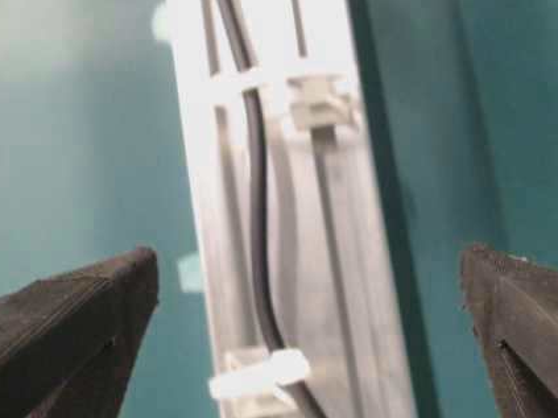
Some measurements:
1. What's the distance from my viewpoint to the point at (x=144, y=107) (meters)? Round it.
0.32 m
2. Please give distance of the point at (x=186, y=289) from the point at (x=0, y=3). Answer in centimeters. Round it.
13 cm
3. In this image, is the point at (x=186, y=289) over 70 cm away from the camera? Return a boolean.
false
